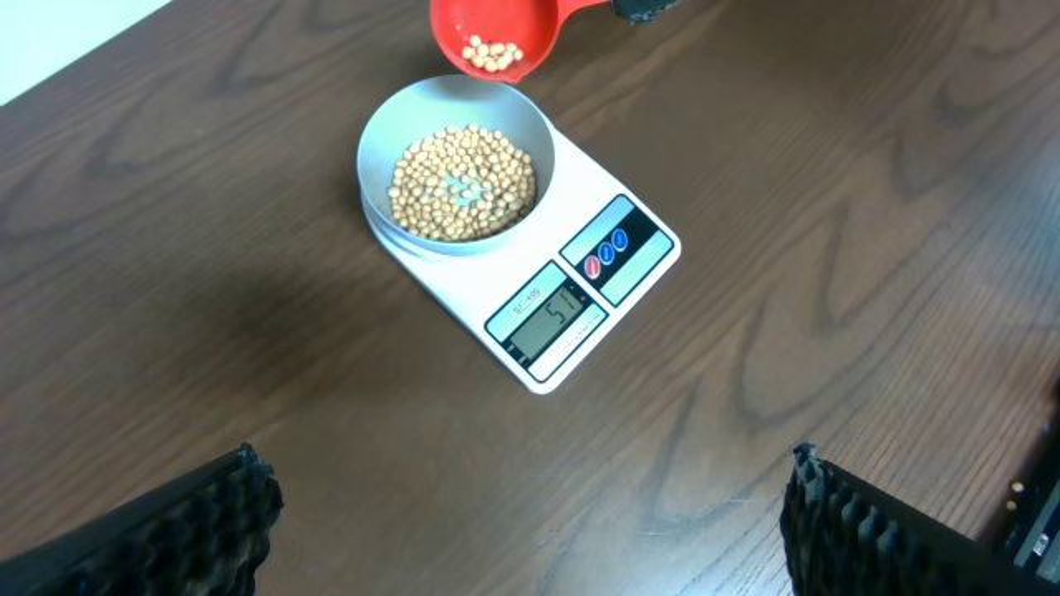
The scale — how wide is it in reality? [cm] A rough figure will do.
Roughly 21 cm

Which is the more faraway one, the scale or the red scoop?
The scale

